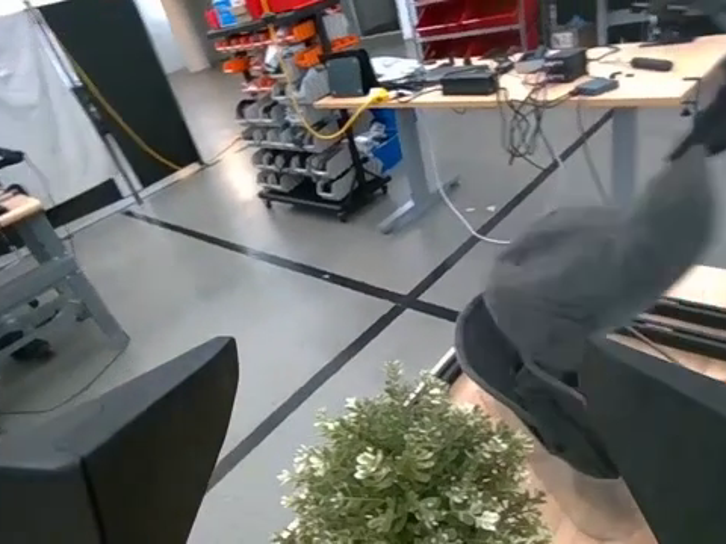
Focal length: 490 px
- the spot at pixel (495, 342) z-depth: 544 mm.
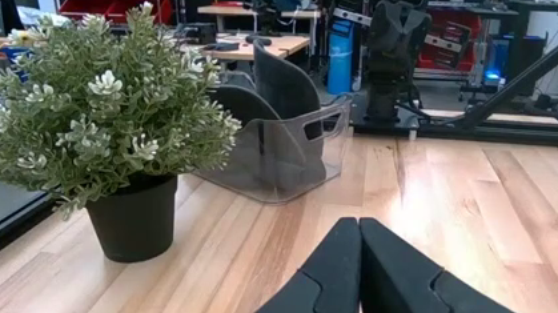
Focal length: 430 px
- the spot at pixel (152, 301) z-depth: 366 mm.
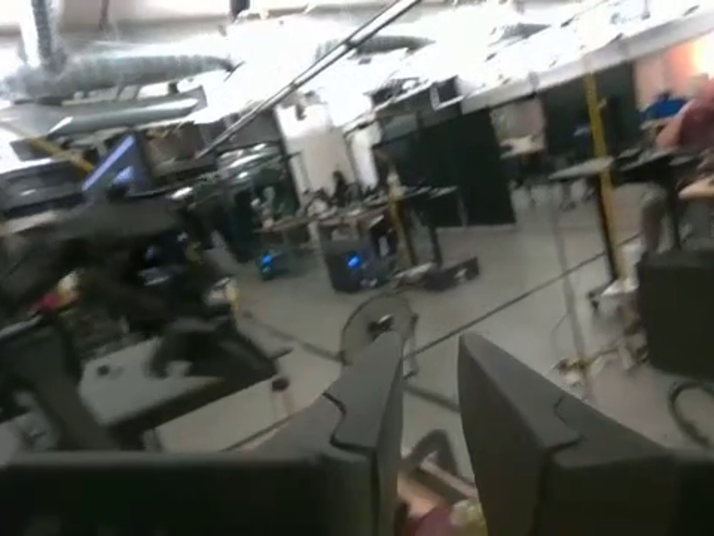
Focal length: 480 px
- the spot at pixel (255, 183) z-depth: 5558 mm.
